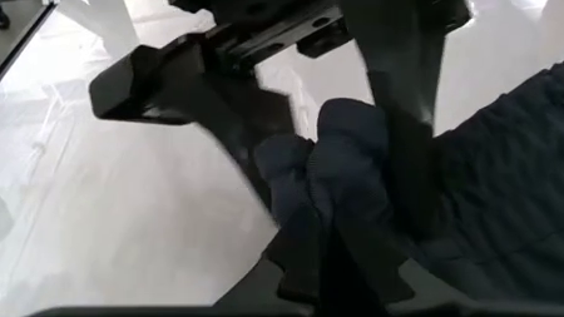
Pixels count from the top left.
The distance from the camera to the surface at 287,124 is 0.171 m.
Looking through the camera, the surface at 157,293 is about 0.178 m away.
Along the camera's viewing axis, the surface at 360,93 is 0.273 m out.
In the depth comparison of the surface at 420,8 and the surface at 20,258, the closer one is the surface at 420,8.
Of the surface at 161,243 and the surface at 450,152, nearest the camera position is the surface at 450,152.
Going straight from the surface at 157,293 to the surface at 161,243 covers 0.026 m.
